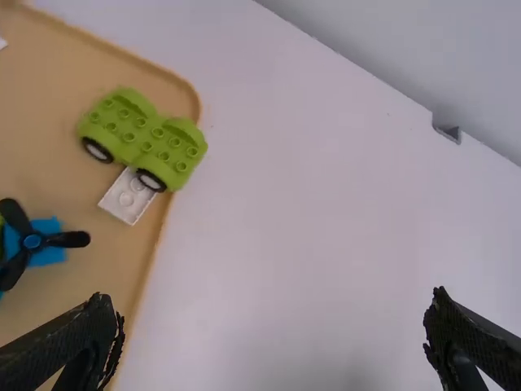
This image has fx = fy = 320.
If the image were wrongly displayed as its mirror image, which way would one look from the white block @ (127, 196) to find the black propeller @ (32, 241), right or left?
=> right
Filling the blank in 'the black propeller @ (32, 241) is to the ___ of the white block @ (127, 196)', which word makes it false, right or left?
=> right
